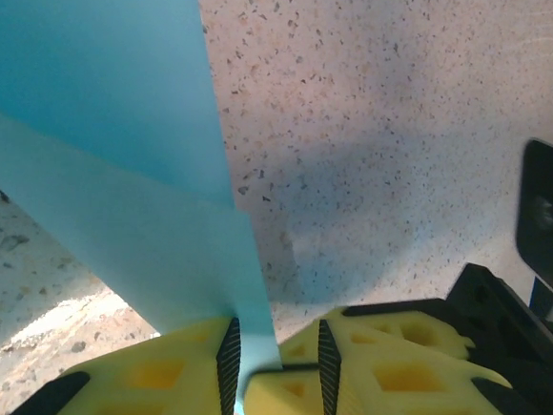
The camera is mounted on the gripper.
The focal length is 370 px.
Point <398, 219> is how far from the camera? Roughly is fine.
Approximately 22 centimeters.
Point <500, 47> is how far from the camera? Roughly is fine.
Approximately 27 centimeters.
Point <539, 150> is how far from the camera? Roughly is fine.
Approximately 10 centimeters.
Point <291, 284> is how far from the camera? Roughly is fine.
Approximately 17 centimeters.
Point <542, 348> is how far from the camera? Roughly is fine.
Approximately 11 centimeters.
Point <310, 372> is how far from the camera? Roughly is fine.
Approximately 11 centimeters.
